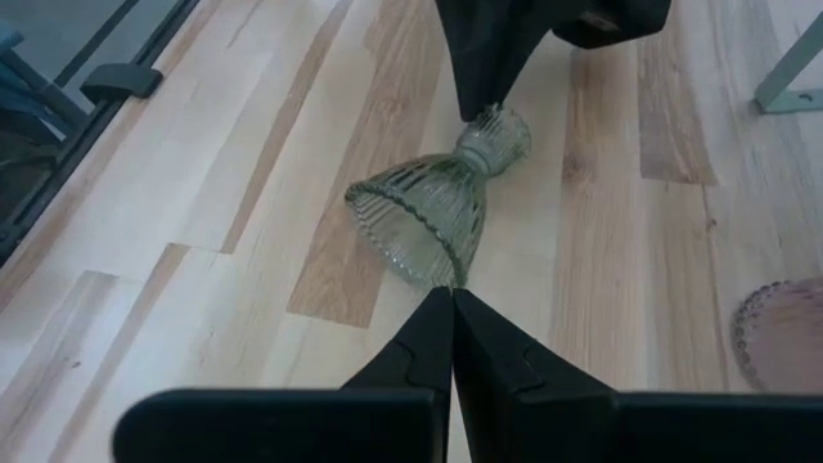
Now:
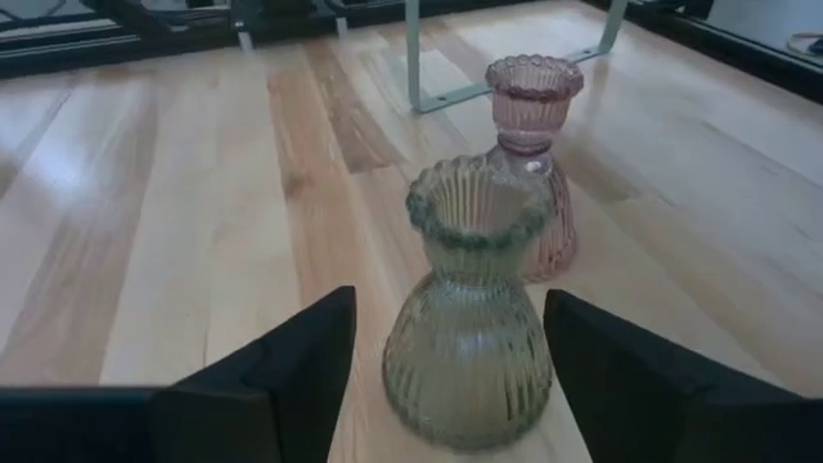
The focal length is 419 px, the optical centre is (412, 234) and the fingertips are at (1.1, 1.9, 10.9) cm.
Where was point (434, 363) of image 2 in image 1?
out of view
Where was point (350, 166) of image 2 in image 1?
[645, 166]
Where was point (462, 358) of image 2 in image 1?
out of view
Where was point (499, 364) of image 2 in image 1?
out of view
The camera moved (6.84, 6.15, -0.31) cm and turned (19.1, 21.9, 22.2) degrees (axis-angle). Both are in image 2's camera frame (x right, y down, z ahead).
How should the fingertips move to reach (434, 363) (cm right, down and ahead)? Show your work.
In image 1: out of view, so can't triangulate
Depth: about 13.9 cm
Right of the camera = (x - centre x) * depth / focal length = (434 - 412) * 13.9 / 419 = 0.7 cm
Down from the camera = (y - centre y) * depth / focal length = (363 - 234) * 13.9 / 419 = 4.3 cm
Offset = (right, down, depth) - fingertips = (0.7, 4.3, 13.9) - (1.1, 1.9, 10.9) = (-0.4, 2.4, 3.0) cm
Would the fingertips close on that exact spot? no
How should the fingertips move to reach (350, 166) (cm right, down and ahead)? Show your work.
In image 1: (645, 166)
Lens distortion: small
Corrected for the turn = (645, 166) rotated by (-19.1, -21.9, -22.2) degrees = (453, 261)
Disparity in x = 453 - 350 = 103 px
Pixels from centre = 453 - 412 = 41 px
Depth = (focal length * move right - pixels from centre * move ahead) / disparity = (419 * 6.84 - 41 * (-0.31)) / 103 = (2865.96 - (-12.71)) / 103 = 2878.67 / 103 = 27.9 cm
Right of the camera = (x - centre x) * depth / focal length = (350 - 412) * 27.9 / 419 = -4.1 cm
Down from the camera = (y - centre y) * depth / focal length = (166 - 234) * 27.9 / 419 = -4.5 cm
Offset = (right, down, depth) - fingertips = (-4.1, -4.5, 27.9) - (1.1, 1.9, 10.9) = (-5.2, -6.4, 17.0) cm
Would the fingertips close on that exact spot? no
